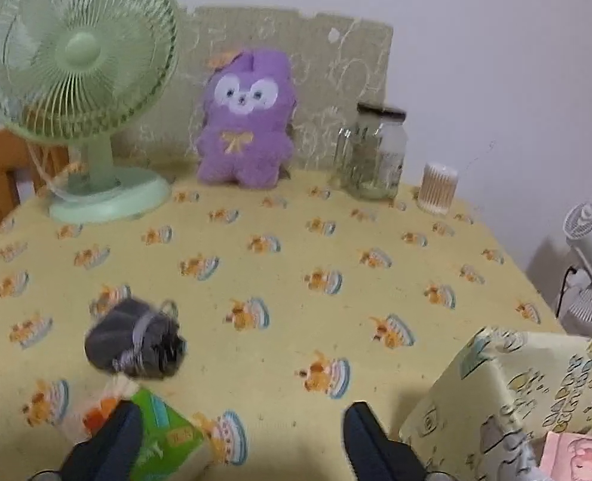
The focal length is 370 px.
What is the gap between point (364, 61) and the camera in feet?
1.818

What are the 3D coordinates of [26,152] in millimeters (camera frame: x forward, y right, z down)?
(538, -481, -192)

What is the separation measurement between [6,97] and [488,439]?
441 millimetres

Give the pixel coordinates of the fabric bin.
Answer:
(561, 398)

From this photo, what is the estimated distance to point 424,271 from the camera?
37.8cm

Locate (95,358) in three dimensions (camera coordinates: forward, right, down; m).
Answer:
(0.196, -0.124, 0.070)

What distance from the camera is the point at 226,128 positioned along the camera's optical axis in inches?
19.50

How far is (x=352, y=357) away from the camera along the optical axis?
0.255 m

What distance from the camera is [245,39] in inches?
20.83

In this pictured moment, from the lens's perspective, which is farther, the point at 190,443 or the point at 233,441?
the point at 233,441

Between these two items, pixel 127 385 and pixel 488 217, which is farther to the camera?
pixel 488 217

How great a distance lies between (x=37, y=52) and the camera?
25.7 centimetres

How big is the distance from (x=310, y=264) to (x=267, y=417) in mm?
182

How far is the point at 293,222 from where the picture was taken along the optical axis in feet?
1.446

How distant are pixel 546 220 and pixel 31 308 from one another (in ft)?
2.983

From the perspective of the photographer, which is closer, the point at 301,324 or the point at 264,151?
the point at 301,324

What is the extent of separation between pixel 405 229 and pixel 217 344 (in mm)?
308

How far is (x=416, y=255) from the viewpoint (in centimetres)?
40.7
